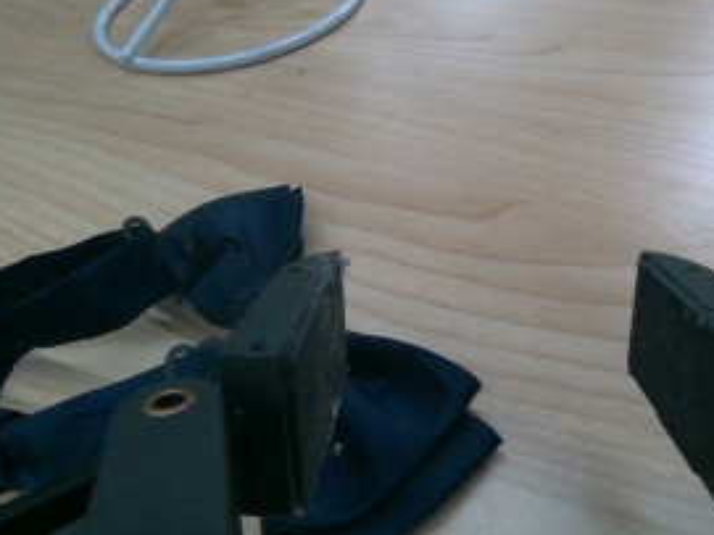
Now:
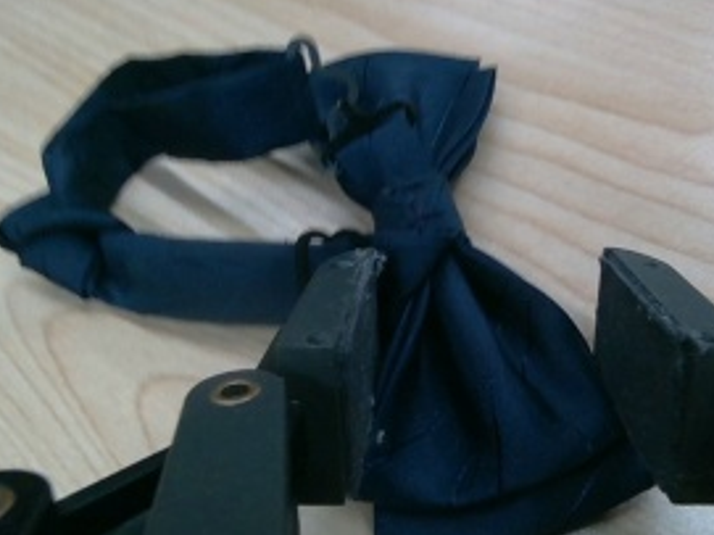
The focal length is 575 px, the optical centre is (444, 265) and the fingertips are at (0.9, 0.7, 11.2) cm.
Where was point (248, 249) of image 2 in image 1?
[135, 380]
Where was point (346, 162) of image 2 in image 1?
[198, 296]
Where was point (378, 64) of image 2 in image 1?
[207, 213]
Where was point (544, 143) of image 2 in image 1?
[362, 241]
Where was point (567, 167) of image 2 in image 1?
[380, 257]
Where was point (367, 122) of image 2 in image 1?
[207, 260]
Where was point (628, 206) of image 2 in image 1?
[426, 282]
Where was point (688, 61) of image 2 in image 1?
[479, 164]
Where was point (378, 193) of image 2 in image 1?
[229, 310]
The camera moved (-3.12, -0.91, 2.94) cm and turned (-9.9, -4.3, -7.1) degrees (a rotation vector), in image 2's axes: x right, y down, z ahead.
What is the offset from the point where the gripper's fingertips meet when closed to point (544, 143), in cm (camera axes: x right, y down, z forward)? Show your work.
Same point in image 1: (362, 241)
Lens distortion: small
Corrected for the turn = (362, 241) rotated by (9.9, 4.3, 7.1) degrees = (414, 133)
Shift in x = 414 - 544 = -130 px
Pixels from centre = 414 - 444 = -30 px
Depth = (focal length * move right - pixels from centre * move ahead) / shift = (575 * (-3.12) - (-30) * 2.94) / (-130) = (-1794 - (-88.2)) / (-130) = -1705.8 / (-130) = 13.1 cm
Right of the camera = (x - centre x) * depth / focal length = (544 - 444) * 13.1 / 575 = 2.3 cm
Down from the camera = (y - centre y) * depth / focal length = (143 - 265) * 13.1 / 575 = -2.8 cm
From the fingertips = (right, down, depth) - fingertips = (2.3, -2.8, 13.1) - (0.9, 0.7, 11.2) = (1.4, -3.5, 1.9) cm
Would the fingertips close on that exact spot? no
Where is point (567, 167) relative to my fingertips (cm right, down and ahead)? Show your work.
Same point in image 1: (380, 257)
Lens distortion: small
Corrected for the turn = (380, 257) rotated by (9.9, 4.3, 7.1) degrees = (430, 152)
Shift in x = 430 - 567 = -137 px
Pixels from centre = 430 - 444 = -14 px
Depth = (focal length * move right - pixels from centre * move ahead) / shift = (575 * (-3.12) - (-14) * 2.94) / (-137) = (-1794 - (-41.16)) / (-137) = -1752.84 / (-137) = 12.8 cm
Right of the camera = (x - centre x) * depth / focal length = (567 - 444) * 12.8 / 575 = 2.7 cm
Down from the camera = (y - centre y) * depth / focal length = (167 - 265) * 12.8 / 575 = -2.2 cm
From the fingertips = (right, down, depth) - fingertips = (2.7, -2.2, 12.8) - (0.9, 0.7, 11.2) = (1.8, -2.9, 1.6) cm
Would the fingertips close on that exact spot? no
